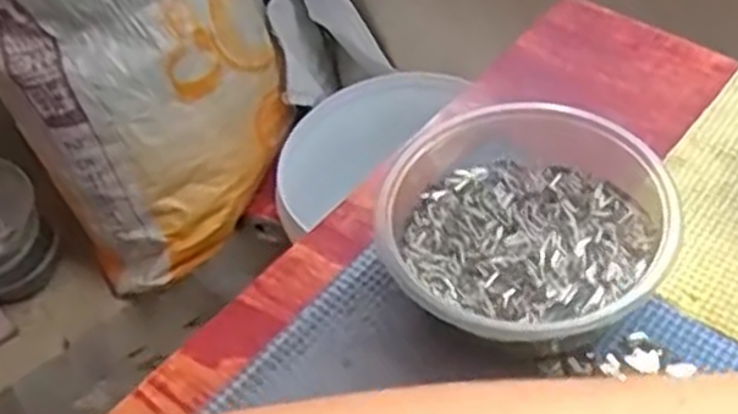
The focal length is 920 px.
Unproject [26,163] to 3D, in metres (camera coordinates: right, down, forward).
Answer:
(-0.398, -0.051, 1.106)

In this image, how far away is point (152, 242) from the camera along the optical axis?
103.0 centimetres

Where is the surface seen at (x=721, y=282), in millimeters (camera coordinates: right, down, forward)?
(145, 31, 373)

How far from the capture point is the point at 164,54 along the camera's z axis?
92.6 centimetres

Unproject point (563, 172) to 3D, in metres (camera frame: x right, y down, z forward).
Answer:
(0.083, -0.015, 0.388)

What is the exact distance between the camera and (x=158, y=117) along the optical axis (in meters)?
0.98

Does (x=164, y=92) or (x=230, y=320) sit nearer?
(x=230, y=320)

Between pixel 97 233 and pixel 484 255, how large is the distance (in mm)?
782

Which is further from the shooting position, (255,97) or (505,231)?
(255,97)

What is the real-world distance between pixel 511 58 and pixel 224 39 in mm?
525

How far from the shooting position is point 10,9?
0.96 m

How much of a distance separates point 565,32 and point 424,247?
0.666 ft

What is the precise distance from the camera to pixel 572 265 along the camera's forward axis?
1.134ft

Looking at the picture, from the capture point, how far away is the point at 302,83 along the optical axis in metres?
1.04

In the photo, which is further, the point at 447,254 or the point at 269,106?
the point at 269,106

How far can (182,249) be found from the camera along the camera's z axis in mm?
1026

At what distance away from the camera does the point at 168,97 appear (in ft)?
3.17

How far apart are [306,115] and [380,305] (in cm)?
68.9

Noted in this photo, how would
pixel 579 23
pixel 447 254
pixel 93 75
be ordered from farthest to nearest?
pixel 93 75
pixel 579 23
pixel 447 254

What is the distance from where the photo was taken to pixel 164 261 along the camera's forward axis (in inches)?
40.73

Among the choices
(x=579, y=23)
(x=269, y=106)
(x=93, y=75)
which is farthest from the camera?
(x=269, y=106)

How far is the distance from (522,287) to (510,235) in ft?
0.09

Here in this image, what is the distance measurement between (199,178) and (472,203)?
0.66 m
